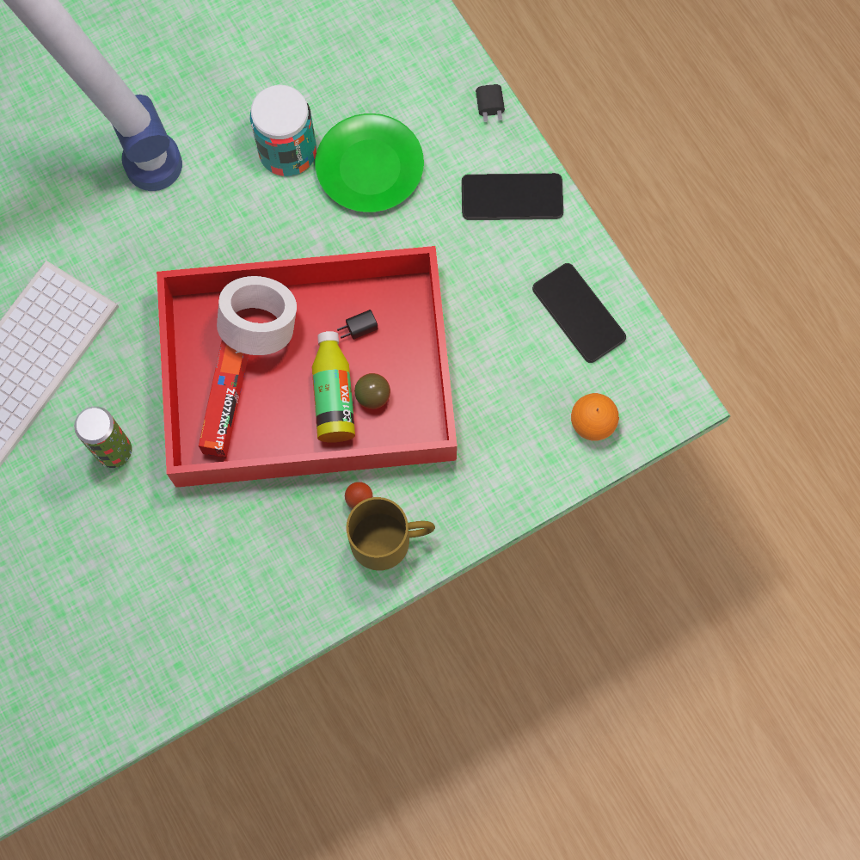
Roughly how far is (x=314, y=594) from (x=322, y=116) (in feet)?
2.422

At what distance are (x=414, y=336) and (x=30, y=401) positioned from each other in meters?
0.559

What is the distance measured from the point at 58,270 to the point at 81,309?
0.073 metres

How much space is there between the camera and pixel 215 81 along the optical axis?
2.276 m

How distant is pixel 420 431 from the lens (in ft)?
6.932

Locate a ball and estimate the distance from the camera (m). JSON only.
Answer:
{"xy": [372, 390], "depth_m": 2.078}

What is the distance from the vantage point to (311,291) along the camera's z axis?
2.174m

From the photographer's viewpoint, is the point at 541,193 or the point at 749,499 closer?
the point at 541,193

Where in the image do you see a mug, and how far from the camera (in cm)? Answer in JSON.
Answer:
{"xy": [382, 532], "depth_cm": 207.0}

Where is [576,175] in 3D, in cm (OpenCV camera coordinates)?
(29.4, -50.9, 295.6)

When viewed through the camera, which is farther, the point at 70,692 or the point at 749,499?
the point at 749,499

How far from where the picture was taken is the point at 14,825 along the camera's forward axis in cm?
196.4

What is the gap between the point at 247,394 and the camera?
2130mm

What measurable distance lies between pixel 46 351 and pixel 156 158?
1.064ft

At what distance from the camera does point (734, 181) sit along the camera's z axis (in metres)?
2.952

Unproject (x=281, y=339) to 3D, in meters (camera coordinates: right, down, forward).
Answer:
(-0.209, -0.128, 2.078)

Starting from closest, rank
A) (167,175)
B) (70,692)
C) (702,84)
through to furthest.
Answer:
(70,692)
(167,175)
(702,84)

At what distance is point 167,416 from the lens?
2045 mm

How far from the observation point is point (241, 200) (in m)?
2.219
